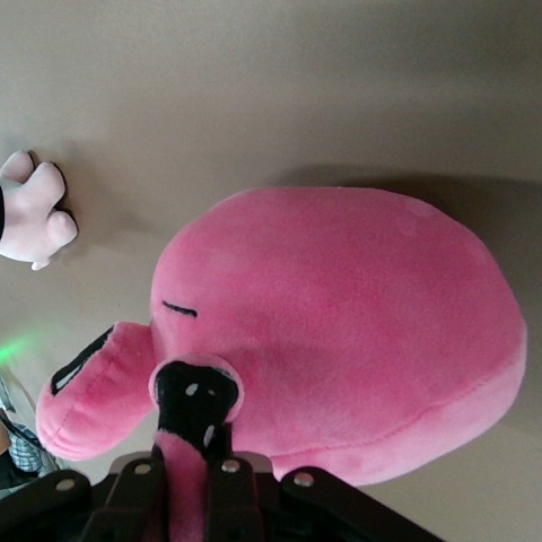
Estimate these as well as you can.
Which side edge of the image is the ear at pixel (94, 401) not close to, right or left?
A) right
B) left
A
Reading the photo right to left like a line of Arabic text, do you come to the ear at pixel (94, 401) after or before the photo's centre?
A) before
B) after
B
